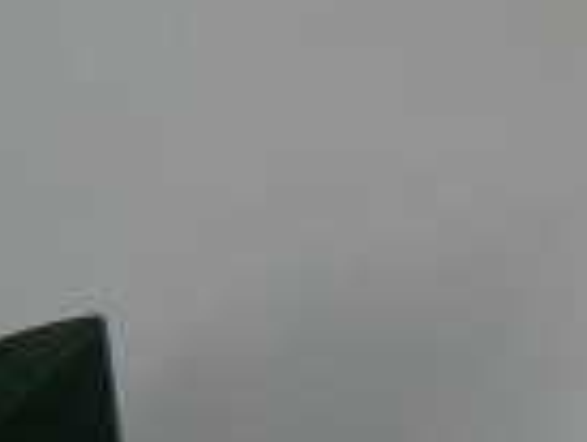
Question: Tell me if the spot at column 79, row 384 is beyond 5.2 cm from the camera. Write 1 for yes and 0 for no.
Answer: 1

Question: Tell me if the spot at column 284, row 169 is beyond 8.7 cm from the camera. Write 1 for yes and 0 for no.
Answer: 1

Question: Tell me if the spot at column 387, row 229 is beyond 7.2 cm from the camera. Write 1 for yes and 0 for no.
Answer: 1

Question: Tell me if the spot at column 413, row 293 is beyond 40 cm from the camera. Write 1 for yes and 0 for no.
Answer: 0

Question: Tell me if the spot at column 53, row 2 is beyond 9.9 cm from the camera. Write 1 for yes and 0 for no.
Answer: 1

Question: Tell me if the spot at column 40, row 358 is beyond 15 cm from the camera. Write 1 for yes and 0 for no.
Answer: 0

